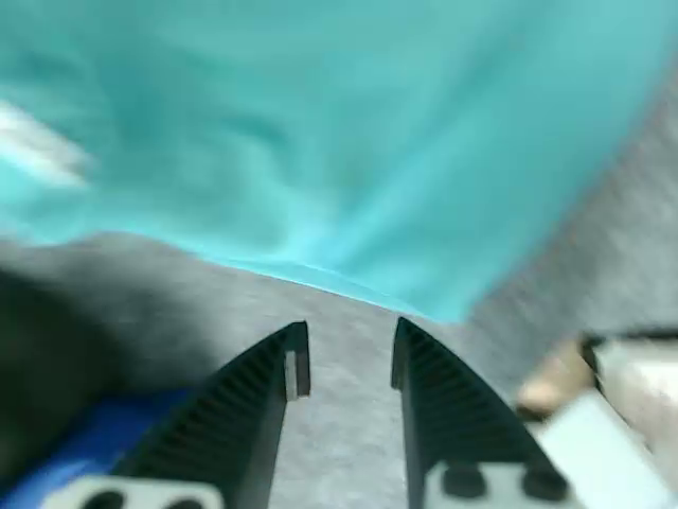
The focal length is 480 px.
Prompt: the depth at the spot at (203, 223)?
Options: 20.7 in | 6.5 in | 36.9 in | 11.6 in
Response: 6.5 in

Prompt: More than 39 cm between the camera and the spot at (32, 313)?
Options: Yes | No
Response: No

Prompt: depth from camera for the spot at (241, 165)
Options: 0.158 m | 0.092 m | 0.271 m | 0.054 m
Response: 0.158 m

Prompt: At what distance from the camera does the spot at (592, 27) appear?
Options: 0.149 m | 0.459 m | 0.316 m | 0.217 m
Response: 0.149 m

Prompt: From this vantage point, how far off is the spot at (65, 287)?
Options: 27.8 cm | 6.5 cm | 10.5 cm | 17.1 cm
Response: 17.1 cm

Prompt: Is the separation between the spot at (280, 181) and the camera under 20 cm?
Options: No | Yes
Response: Yes

